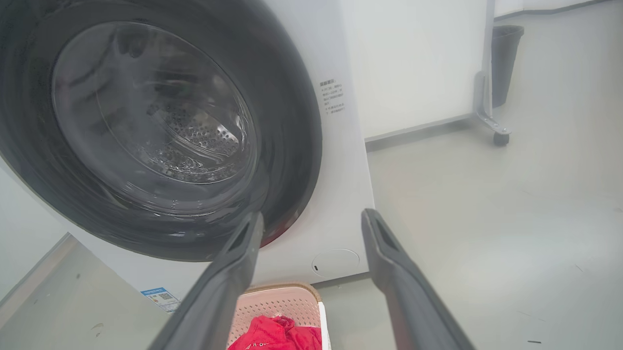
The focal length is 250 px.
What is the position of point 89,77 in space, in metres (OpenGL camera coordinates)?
(-0.297, 0.131, -0.326)

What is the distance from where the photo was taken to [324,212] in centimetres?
43.7

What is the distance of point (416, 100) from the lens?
0.907m

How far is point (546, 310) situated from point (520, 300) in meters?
0.038

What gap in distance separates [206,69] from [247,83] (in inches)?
4.00

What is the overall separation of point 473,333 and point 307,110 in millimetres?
471

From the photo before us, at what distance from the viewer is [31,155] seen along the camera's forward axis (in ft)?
1.028

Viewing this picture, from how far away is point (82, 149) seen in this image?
37.5 cm

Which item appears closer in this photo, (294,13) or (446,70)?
(294,13)

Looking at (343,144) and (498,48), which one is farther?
(498,48)

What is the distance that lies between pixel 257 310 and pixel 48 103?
0.477m

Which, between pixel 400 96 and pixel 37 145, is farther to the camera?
pixel 400 96

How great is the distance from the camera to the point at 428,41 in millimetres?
810

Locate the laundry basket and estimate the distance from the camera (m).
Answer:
(283, 304), 0.479 m

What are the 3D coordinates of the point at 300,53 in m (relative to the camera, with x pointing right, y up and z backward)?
(-0.013, 0.142, -0.300)

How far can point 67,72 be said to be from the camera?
1.018ft

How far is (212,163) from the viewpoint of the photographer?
0.444 metres

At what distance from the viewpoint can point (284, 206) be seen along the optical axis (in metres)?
0.377
